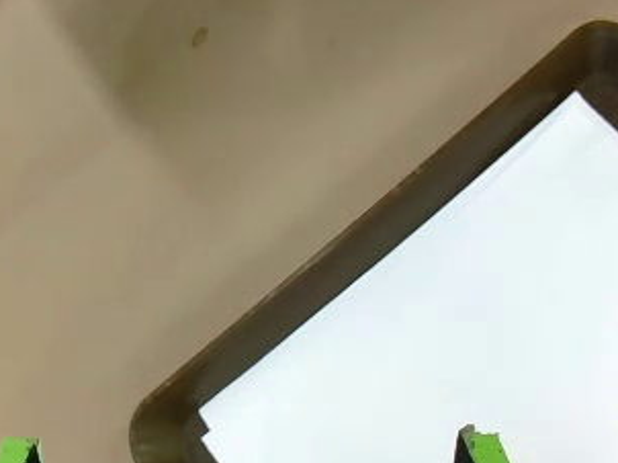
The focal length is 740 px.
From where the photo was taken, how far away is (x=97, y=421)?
45.3 centimetres

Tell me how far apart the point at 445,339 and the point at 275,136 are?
17.0cm

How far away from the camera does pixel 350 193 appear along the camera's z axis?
452 mm

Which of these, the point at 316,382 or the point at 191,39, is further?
the point at 191,39

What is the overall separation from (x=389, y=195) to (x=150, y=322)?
0.568 feet

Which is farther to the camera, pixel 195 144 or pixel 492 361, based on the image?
pixel 195 144

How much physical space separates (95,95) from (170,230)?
130 mm

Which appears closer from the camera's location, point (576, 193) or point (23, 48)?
point (576, 193)

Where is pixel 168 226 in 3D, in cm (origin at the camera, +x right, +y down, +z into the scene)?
(-9.1, -0.3, 47.9)

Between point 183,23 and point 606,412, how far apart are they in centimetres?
38.6

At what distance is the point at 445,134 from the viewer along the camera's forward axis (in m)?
0.45

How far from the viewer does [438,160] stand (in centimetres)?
41.4

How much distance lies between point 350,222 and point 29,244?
0.23 meters

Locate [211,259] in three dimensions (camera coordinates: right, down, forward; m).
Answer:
(-0.061, 0.017, 0.464)

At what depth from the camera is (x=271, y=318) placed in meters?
0.42

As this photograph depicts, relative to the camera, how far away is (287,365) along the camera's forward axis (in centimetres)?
42.7

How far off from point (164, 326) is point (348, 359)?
0.399 feet

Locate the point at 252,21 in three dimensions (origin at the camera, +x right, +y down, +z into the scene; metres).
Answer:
(-0.038, -0.148, 0.506)

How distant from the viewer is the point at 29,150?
52.9 cm

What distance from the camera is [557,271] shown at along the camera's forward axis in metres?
0.40

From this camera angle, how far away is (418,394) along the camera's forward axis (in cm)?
40.4
